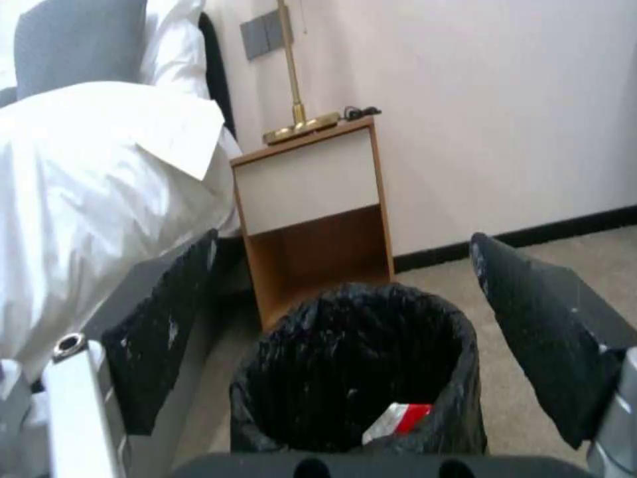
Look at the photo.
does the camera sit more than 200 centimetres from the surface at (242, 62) no
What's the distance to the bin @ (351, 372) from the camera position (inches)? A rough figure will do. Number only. 17
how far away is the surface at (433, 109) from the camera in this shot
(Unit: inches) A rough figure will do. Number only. 41
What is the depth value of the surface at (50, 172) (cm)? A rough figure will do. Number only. 42
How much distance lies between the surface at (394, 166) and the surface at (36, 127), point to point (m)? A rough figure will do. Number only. 0.92
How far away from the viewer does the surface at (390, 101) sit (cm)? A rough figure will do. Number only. 106
